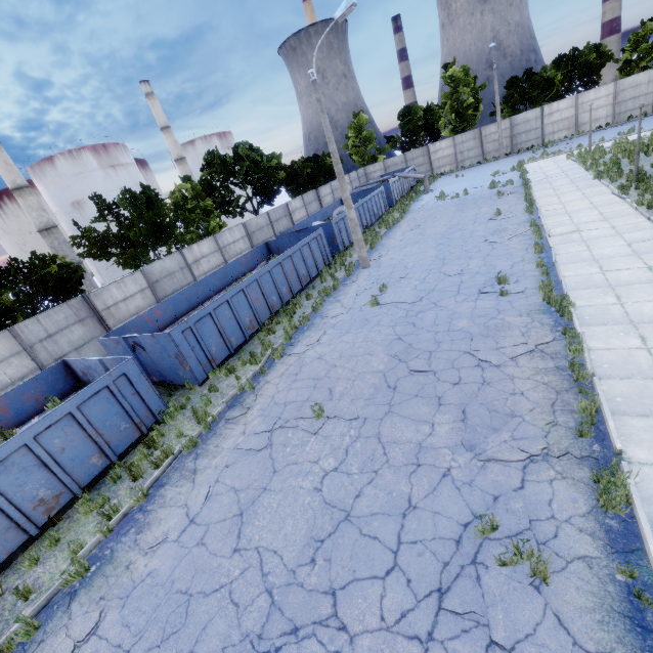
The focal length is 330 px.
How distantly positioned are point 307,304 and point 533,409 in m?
10.6

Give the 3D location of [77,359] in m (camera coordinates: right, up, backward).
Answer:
(-8.41, -1.12, -11.05)

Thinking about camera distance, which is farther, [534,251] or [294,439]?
[534,251]

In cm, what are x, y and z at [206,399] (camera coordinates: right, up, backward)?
(-371, -226, -1011)

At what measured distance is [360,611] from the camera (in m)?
4.38

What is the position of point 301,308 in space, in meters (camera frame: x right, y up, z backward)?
(-1.16, 0.83, -15.16)

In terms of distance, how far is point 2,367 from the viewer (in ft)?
40.0

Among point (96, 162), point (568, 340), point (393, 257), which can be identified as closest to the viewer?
point (568, 340)

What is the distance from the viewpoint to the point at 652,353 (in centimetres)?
658

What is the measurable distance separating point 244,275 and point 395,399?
1423 cm

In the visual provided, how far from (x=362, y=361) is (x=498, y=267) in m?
6.85

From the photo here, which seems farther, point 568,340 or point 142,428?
point 142,428

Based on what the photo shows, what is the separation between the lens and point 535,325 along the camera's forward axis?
8.54m

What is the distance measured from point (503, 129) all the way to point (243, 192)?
4759 centimetres

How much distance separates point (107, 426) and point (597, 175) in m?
24.6

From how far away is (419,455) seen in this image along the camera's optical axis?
245 inches

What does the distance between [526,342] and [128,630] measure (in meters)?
9.58

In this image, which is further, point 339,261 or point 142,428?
point 339,261

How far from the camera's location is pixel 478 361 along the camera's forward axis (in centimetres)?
802

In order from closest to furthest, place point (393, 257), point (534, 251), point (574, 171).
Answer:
point (534, 251), point (393, 257), point (574, 171)

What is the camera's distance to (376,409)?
7.68m

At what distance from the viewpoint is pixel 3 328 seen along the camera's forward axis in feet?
49.8

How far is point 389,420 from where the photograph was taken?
23.8 feet
